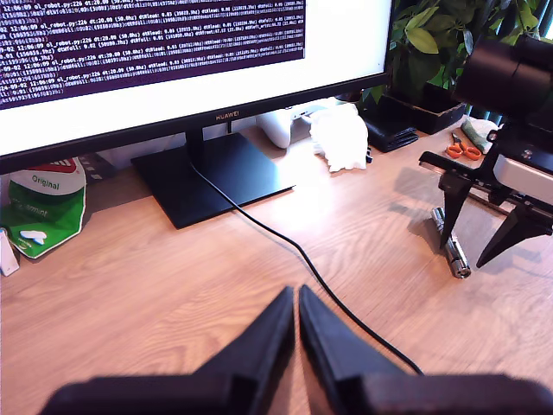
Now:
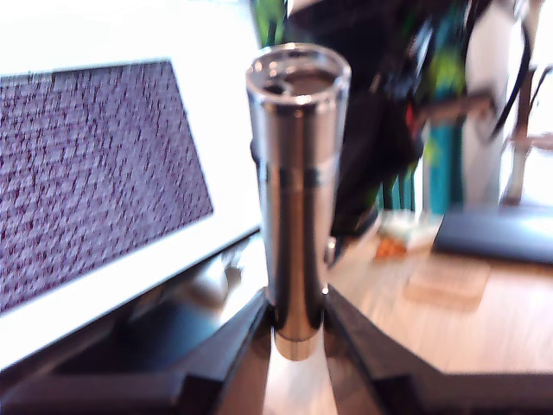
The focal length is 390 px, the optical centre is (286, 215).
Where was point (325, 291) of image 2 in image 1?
moved
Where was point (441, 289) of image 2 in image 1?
[479, 218]
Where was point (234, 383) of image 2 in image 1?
on the gripper
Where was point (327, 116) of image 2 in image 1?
moved
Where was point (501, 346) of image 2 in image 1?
[514, 279]
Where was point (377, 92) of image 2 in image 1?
out of view
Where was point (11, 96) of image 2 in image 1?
out of view
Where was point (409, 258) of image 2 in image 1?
hidden
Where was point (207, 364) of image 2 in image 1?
on the gripper
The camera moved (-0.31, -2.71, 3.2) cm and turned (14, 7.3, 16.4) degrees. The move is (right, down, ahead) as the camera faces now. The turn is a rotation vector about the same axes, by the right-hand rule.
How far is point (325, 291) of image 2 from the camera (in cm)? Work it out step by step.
Same point in image 1: it moved, so can't triangulate
Depth by eye ≈ 12.3 cm
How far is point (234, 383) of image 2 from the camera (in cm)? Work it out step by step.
Same point in image 1: it moves with the camera, so can't triangulate
Depth by eye ≈ 8.3 cm
